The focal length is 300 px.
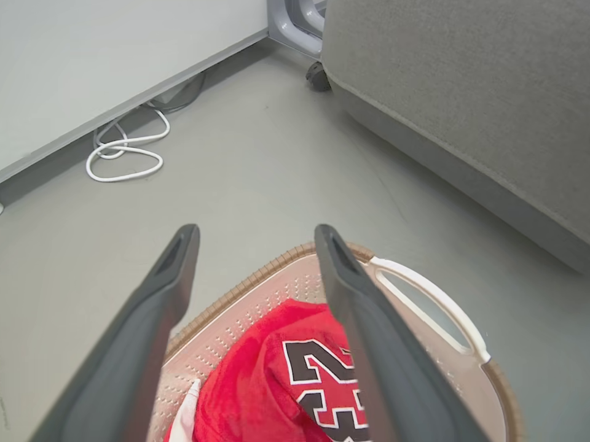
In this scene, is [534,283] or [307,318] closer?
[307,318]

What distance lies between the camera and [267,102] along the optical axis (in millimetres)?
634

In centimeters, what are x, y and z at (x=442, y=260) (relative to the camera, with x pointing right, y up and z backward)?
(21.1, -5.7, -45.3)

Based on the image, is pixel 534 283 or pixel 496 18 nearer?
pixel 496 18

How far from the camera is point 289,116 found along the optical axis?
0.61 m

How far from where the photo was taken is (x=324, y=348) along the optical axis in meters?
0.29

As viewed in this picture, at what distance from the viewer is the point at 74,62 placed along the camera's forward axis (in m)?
0.42

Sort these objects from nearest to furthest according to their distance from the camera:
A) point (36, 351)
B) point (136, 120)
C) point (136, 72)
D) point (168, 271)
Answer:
1. point (168, 271)
2. point (36, 351)
3. point (136, 72)
4. point (136, 120)

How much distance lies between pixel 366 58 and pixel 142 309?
0.44 m

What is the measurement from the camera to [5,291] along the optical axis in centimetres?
41.9

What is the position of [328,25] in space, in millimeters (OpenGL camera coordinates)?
(50, 291, -437)

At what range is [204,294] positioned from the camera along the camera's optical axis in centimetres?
42.2

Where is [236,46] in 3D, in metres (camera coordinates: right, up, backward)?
(-0.125, 0.378, -0.621)

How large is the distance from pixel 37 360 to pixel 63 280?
0.12 m

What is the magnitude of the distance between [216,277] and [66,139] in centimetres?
37.5

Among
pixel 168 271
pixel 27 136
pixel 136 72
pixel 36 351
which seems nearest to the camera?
pixel 168 271

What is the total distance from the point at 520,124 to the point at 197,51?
543mm

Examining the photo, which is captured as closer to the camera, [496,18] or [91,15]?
[496,18]

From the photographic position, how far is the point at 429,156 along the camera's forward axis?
44.6cm

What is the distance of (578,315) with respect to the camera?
401 millimetres

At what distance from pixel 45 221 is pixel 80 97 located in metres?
0.23

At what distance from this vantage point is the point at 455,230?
0.48 metres

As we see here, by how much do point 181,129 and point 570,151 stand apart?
23.27 inches
